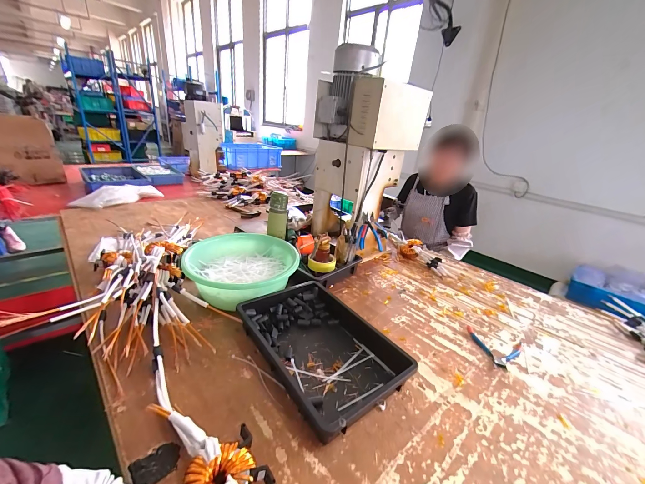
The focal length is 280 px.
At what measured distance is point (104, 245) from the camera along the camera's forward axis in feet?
3.146

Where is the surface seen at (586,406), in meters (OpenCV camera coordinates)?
(0.550, 0.343, 0.575)

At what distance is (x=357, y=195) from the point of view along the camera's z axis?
98.7 centimetres

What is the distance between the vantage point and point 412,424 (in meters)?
0.508

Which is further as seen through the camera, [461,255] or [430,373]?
[461,255]

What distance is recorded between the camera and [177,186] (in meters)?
1.800

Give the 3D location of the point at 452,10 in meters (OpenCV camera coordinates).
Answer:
(0.949, -1.688, 2.006)

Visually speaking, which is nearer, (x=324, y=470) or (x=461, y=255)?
(x=324, y=470)

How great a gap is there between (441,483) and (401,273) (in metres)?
0.676

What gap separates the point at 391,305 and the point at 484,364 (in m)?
0.277

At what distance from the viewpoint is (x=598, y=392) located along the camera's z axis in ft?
2.000

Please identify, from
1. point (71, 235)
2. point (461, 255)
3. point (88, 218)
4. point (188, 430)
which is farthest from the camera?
point (461, 255)

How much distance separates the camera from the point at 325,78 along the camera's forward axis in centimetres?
99.0

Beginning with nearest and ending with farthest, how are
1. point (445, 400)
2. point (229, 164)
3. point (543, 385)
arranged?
1. point (445, 400)
2. point (543, 385)
3. point (229, 164)

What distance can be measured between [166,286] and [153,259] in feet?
0.287

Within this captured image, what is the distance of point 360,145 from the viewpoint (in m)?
0.914

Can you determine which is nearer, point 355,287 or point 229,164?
point 355,287

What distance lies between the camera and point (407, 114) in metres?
0.933

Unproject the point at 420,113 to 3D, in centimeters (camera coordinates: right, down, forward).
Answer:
(34.2, -44.8, 95.6)

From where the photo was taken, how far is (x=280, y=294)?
2.448 ft

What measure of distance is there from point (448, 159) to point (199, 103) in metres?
1.537

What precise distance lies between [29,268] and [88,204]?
1325mm

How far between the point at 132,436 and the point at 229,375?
0.563 feet
